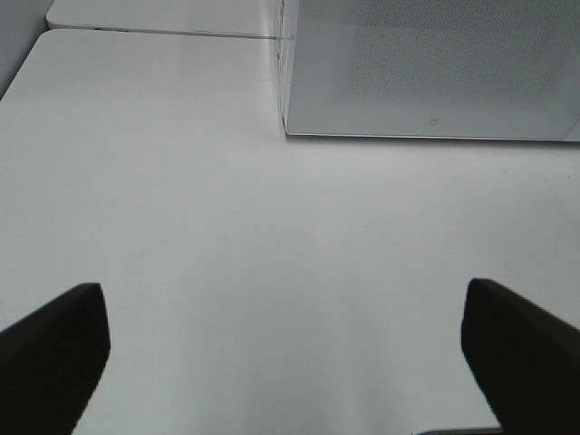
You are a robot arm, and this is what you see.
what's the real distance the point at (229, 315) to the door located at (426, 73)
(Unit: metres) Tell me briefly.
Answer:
Roughly 0.318 m in a straight line.
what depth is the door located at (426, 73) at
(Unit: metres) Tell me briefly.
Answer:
Maybe 0.476 m.
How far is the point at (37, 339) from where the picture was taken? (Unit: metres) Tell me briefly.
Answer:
Looks like 0.089 m.
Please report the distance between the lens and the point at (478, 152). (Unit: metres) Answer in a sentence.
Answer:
It's about 0.554 m away.
